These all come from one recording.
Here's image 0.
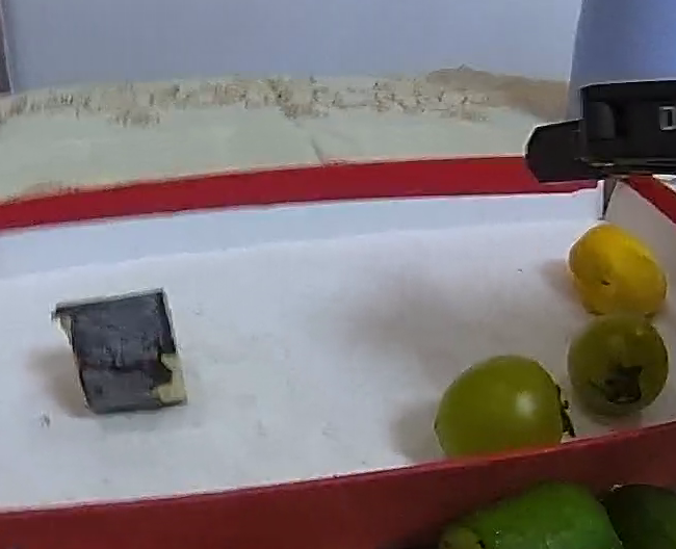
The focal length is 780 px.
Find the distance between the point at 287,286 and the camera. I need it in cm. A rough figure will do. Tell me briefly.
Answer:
Depth: 31 cm.
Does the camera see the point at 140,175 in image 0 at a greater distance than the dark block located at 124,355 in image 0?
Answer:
Yes.
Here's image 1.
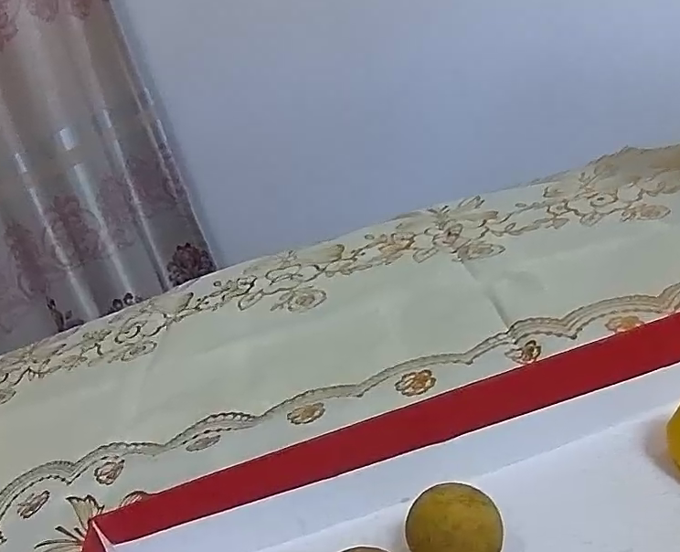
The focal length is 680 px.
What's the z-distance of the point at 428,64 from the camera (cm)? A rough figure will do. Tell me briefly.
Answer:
105 cm or so.
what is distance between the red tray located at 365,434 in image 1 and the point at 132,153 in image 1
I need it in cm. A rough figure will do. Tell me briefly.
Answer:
Estimated: 109 cm.
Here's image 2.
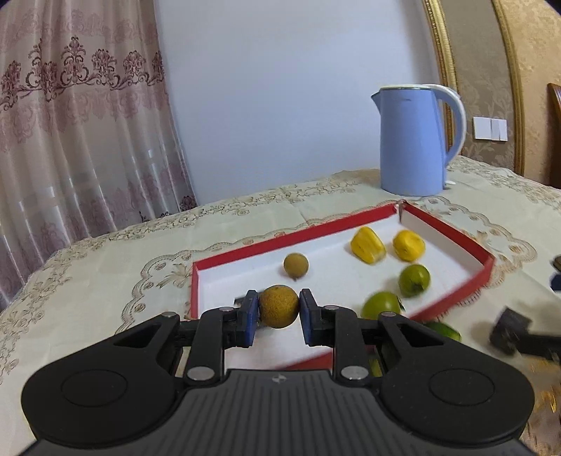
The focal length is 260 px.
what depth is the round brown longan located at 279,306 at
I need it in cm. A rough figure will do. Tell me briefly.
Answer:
Somewhere near 13 cm.
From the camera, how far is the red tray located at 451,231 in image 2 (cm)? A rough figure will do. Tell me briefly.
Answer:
About 28 cm from the camera.
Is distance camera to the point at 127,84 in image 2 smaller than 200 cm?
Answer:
Yes.
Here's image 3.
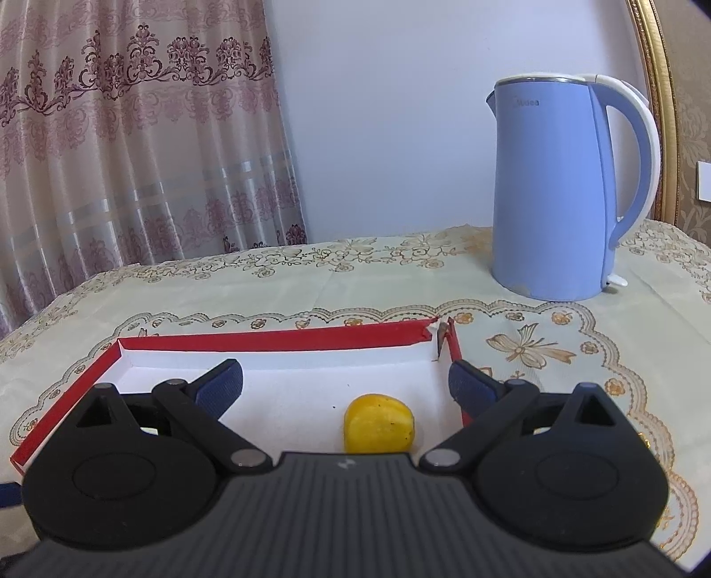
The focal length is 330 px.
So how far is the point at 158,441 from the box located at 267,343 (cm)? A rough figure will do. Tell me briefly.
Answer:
Best guess: 20 cm.
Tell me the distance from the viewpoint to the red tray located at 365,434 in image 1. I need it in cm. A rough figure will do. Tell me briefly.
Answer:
Looks like 23 cm.
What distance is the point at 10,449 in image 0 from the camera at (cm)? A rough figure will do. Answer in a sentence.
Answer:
It's about 21 cm away.
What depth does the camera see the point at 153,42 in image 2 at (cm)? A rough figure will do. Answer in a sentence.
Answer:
It's about 95 cm away.
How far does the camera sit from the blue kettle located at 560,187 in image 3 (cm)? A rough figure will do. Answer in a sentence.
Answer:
The depth is 26 cm.
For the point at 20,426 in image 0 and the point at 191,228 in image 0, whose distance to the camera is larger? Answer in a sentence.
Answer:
The point at 191,228 in image 0 is the more distant one.
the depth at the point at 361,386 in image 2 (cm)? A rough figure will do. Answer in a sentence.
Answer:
It's about 6 cm away.
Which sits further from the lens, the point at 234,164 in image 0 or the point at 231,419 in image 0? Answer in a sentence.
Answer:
The point at 234,164 in image 0 is the more distant one.
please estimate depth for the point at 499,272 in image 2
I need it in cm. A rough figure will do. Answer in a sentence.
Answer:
It's roughly 23 cm from the lens.
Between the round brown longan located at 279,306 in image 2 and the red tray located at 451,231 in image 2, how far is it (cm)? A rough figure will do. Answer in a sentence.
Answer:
It's about 27 cm.
